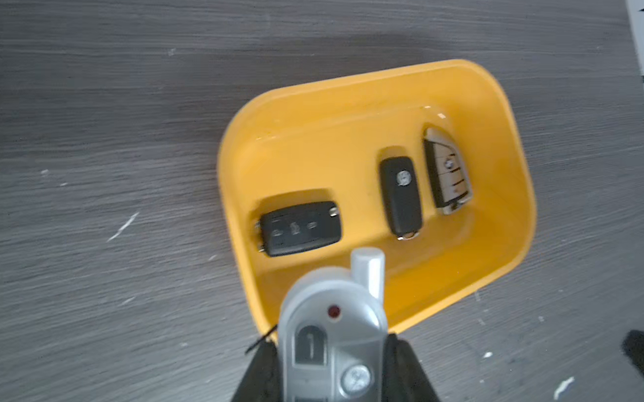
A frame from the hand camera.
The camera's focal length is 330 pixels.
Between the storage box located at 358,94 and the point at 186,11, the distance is 0.149 metres.
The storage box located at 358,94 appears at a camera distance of 0.251 metres.
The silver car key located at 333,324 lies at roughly 0.086 metres from the camera.
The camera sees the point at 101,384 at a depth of 0.220 metres.
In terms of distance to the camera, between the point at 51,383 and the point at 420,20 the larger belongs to the point at 420,20.
